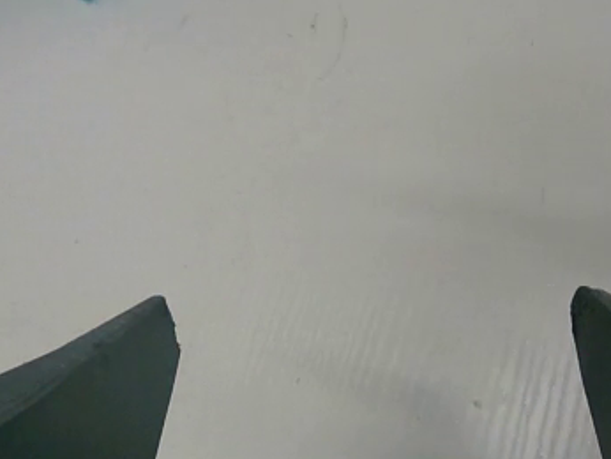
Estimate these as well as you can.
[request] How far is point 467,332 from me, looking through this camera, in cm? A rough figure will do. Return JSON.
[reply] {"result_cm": 26}
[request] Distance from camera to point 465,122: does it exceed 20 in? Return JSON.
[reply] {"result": false}
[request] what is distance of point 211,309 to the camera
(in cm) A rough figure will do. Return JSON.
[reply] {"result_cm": 32}
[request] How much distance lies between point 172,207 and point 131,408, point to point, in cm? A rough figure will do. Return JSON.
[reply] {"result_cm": 22}
